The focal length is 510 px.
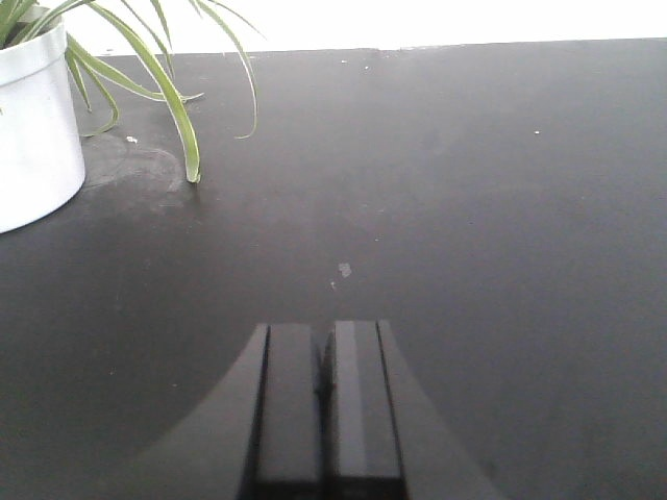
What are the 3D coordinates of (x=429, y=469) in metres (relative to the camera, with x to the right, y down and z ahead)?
(0.015, 0.034, 0.072)

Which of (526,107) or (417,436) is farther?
(526,107)

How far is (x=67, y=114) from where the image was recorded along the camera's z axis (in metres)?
0.398

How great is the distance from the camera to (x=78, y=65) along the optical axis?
55.5cm

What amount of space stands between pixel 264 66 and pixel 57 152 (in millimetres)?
354

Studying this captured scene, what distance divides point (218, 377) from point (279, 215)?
151 mm

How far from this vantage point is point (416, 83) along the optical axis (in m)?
0.614

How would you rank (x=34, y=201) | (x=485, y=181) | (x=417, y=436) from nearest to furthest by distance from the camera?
(x=417, y=436), (x=34, y=201), (x=485, y=181)

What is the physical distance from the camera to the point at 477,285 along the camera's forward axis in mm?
324

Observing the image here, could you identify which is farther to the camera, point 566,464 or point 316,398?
point 566,464

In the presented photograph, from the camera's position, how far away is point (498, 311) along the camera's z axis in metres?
0.305

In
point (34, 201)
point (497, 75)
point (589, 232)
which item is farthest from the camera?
point (497, 75)

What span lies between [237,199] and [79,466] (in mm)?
230

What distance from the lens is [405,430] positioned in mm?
81

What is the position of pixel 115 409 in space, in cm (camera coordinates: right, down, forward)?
(-10.3, 9.1, 25.9)

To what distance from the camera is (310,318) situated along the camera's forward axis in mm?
311

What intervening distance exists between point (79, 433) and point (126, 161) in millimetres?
286

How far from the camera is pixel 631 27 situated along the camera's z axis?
28.38 inches

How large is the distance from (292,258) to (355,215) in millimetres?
69

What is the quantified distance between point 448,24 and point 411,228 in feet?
1.514

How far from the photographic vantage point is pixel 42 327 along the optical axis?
30.8cm

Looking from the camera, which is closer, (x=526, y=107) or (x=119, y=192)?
(x=119, y=192)

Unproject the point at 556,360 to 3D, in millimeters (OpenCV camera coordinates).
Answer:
(124, 70, 274)
